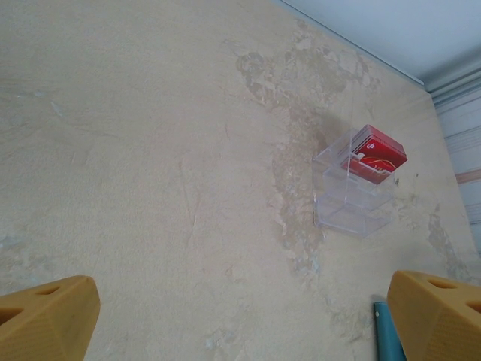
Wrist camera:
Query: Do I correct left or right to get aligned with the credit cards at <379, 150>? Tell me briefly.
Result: Looks like right.
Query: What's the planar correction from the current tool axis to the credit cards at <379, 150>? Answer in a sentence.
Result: The gripper should go 17.9 cm right and 5.9 cm down.
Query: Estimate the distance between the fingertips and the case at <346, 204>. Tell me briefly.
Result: Close to 36.2 cm.
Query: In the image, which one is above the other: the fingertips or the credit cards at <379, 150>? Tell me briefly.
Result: In the image, the credit cards at <379, 150> is above the fingertips.
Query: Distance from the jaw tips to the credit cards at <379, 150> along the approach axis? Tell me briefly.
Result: 28.3 cm from the fingertips.
